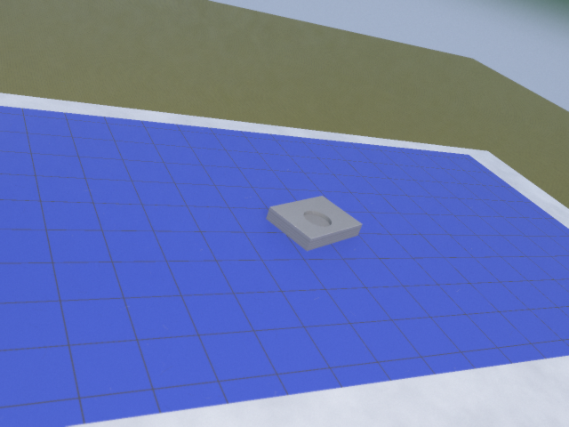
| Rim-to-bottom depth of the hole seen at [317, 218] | 4 millimeters |
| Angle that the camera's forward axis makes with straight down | 63° |
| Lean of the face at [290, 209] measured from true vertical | 90° |
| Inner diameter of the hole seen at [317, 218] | 28 millimeters |
